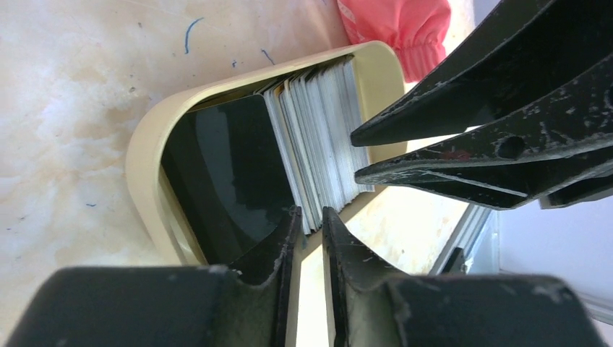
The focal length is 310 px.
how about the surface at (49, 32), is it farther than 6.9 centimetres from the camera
yes

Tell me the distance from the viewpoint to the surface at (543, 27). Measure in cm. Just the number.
11

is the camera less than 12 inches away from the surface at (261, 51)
yes

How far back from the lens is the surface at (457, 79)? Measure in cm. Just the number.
13

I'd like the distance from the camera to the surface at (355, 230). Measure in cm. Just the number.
28

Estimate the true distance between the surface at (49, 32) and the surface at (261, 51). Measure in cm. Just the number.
10

